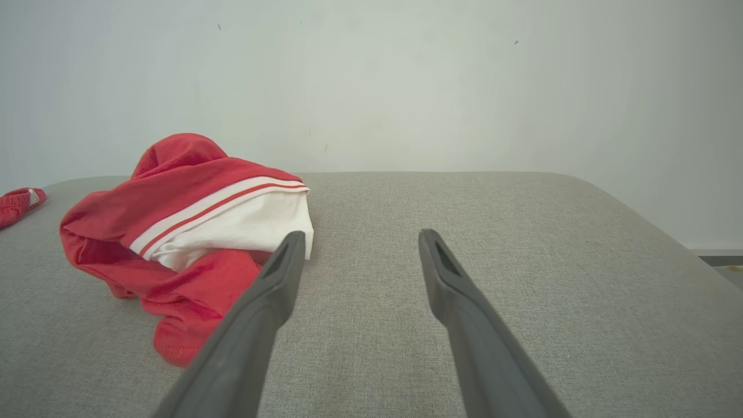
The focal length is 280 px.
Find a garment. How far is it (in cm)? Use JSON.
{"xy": [171, 235], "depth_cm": 21.0}
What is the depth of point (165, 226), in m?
0.212
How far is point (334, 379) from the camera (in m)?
0.194
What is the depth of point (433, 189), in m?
0.421
